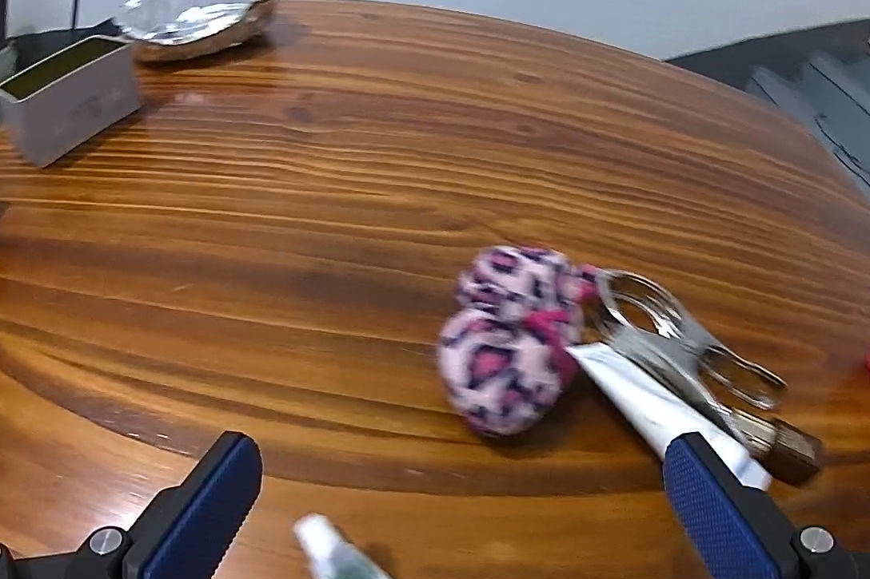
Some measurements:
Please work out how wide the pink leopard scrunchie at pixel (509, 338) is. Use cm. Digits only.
5.1
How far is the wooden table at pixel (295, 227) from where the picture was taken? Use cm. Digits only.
25.1
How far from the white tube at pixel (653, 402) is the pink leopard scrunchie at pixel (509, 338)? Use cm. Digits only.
6.4
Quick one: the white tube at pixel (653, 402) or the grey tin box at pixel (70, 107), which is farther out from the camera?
grey tin box
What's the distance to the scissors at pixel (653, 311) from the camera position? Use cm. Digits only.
22.9
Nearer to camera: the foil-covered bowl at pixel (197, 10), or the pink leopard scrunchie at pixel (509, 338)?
pink leopard scrunchie
